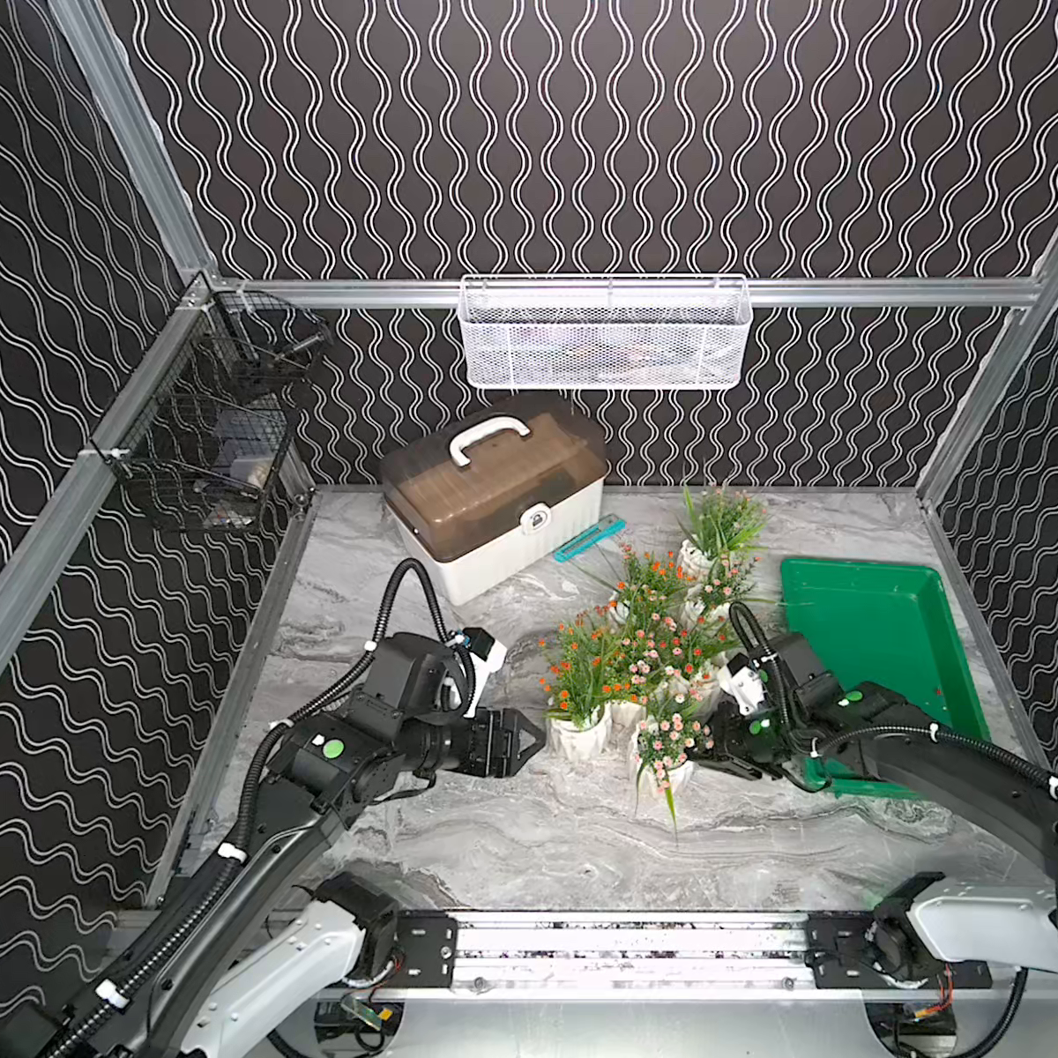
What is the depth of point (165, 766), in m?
0.875
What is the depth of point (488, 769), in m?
0.634
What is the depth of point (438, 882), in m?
0.810
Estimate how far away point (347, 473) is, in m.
1.246
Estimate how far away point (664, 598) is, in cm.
86.2
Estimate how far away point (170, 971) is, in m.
0.416
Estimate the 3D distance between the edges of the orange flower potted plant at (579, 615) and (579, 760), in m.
0.191
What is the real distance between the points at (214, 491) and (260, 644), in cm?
33.3
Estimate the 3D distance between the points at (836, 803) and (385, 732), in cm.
61.4
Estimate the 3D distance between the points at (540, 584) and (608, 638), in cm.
26.4
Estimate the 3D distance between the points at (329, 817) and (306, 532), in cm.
79.1
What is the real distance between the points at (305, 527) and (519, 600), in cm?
43.7
